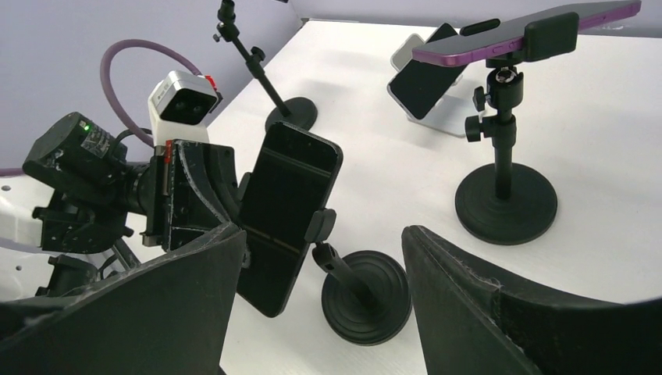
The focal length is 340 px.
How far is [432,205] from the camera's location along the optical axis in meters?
0.454

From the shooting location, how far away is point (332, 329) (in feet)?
1.340

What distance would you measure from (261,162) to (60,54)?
601 mm

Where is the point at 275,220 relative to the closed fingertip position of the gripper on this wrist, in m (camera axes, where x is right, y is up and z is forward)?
(-0.039, -0.009, 0.112)

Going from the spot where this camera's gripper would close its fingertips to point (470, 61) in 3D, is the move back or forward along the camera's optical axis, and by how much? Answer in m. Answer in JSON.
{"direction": "forward", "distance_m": 0.069}

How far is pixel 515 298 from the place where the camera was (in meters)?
0.066

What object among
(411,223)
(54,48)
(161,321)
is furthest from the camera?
(54,48)

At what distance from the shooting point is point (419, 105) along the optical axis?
471mm

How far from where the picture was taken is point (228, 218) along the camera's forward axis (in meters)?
0.282

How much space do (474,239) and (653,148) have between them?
225mm

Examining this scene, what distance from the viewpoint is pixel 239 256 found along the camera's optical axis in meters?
0.140

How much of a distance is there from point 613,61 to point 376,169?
36.2 cm

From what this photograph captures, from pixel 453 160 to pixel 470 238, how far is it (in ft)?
0.405

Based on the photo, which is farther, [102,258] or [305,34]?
[305,34]

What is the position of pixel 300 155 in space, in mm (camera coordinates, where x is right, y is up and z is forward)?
(-21, 23, 254)

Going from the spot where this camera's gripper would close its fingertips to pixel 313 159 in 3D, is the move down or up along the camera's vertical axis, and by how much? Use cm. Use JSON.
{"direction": "up", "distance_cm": 3.7}

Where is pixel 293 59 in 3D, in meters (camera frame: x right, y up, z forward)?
(-0.085, 0.306, 0.817)

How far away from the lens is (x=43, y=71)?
605 mm

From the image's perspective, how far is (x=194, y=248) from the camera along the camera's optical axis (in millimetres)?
106

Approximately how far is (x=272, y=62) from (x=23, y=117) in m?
0.515

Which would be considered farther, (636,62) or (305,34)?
(305,34)

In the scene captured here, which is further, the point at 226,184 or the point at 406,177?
the point at 406,177

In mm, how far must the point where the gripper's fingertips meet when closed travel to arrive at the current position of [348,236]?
336

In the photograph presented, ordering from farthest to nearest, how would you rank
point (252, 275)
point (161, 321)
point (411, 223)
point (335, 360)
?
point (411, 223) → point (335, 360) → point (252, 275) → point (161, 321)

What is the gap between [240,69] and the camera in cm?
87.6

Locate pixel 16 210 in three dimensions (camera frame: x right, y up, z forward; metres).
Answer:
(-0.301, -0.024, 0.321)

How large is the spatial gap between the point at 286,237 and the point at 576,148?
1.277 ft
